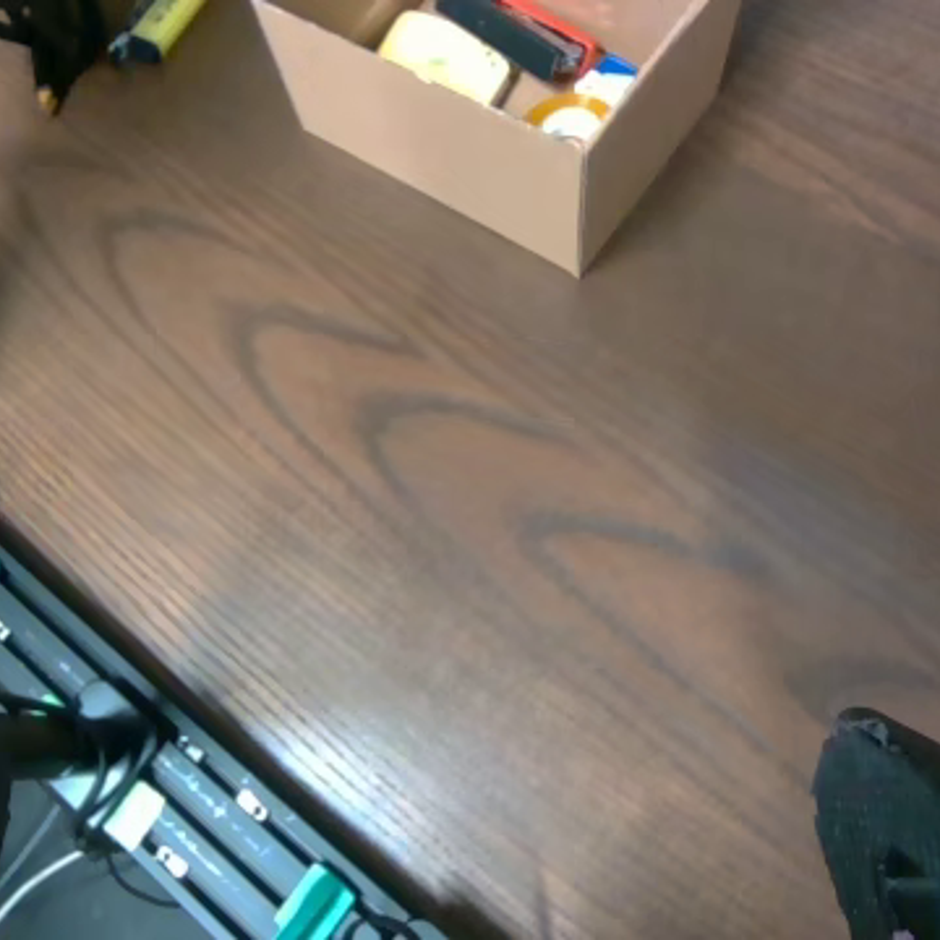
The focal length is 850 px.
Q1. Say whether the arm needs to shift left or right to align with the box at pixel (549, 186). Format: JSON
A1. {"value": "right"}

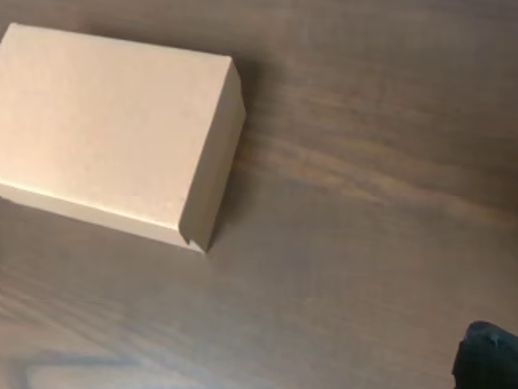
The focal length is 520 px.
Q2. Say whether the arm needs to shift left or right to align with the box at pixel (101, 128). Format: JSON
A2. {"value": "left"}

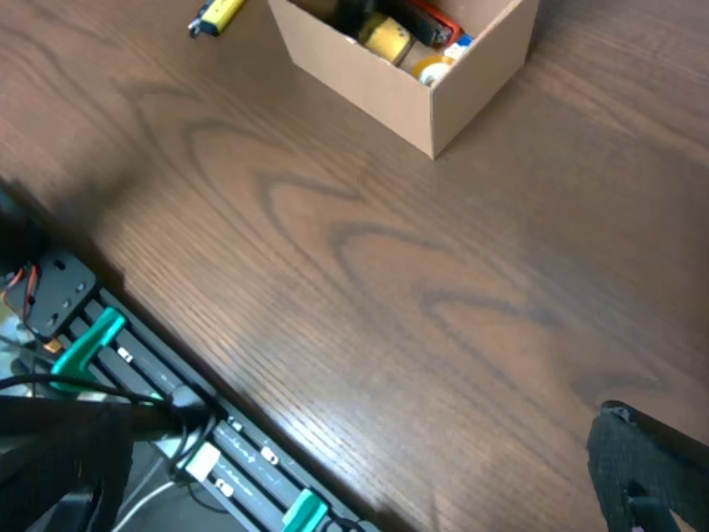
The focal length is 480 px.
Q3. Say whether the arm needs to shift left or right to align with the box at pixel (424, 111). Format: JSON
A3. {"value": "right"}

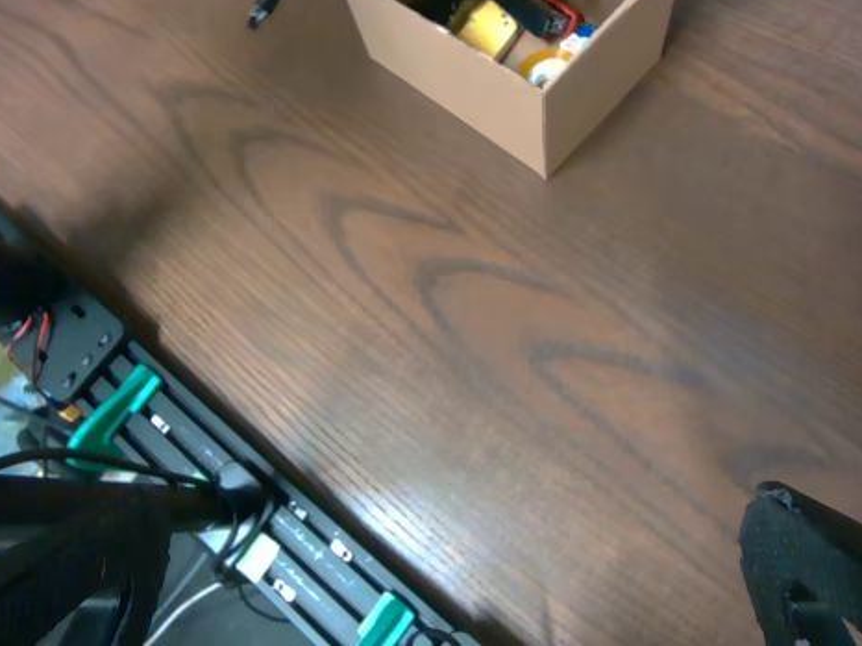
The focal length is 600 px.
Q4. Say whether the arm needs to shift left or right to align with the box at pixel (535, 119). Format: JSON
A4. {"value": "right"}

